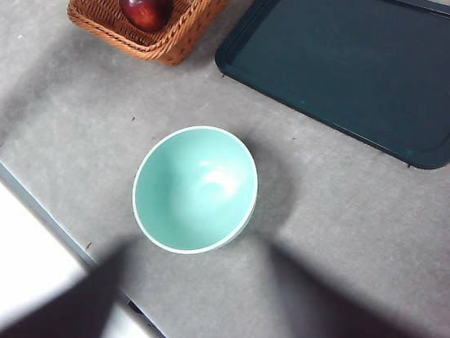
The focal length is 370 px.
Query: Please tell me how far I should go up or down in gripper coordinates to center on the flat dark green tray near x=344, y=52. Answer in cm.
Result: Go 3.4 centimeters up.
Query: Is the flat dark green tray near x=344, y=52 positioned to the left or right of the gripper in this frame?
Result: Right, no doubt.
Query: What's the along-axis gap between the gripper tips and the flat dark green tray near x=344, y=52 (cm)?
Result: 29.4 centimeters forward.
